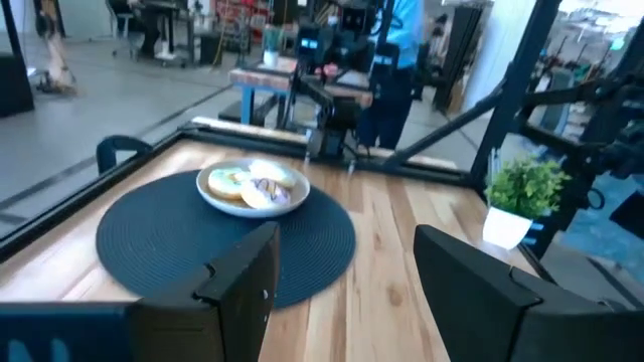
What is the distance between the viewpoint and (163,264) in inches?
16.38

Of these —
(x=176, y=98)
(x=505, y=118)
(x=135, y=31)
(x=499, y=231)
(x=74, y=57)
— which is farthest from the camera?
(x=135, y=31)

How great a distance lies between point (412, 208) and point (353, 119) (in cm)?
24.7

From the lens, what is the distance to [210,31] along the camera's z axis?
547.6 cm

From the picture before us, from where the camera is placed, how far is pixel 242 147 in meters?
0.802

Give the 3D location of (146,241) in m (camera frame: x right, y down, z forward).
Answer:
(-0.246, 0.080, 0.447)

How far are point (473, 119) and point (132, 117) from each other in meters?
3.489

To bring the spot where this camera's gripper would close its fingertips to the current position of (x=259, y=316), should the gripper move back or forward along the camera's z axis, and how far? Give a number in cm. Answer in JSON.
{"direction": "back", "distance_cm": 2.9}

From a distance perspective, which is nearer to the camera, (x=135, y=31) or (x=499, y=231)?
(x=499, y=231)

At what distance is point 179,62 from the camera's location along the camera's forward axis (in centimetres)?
551.2

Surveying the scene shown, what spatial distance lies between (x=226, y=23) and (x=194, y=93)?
172.9 centimetres

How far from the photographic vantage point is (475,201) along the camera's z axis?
0.752 metres

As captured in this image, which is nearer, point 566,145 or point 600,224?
point 566,145

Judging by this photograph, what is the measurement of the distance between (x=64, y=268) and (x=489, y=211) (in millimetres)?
633

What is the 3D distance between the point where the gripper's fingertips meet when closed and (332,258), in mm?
383

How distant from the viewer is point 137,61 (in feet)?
17.397

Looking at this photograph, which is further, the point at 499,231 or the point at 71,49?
the point at 71,49

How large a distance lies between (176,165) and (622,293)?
8.994 ft

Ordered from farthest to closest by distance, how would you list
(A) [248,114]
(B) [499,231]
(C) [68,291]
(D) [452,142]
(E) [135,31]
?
(E) [135,31], (D) [452,142], (A) [248,114], (B) [499,231], (C) [68,291]

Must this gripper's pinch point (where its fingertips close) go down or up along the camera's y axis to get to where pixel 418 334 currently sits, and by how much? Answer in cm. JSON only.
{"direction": "down", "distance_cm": 16.1}

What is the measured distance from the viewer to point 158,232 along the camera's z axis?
0.468 meters

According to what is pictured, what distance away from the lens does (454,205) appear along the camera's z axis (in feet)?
2.356

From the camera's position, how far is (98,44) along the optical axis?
5.688 meters

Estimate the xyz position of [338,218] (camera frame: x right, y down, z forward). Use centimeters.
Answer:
(2.5, 6.3, 58.4)

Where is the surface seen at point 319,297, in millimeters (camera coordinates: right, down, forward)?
(-7, 144, 414)

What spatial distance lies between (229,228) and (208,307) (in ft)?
1.543

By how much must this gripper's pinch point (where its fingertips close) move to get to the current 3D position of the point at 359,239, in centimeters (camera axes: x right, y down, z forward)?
(4.8, 7.4, 43.4)
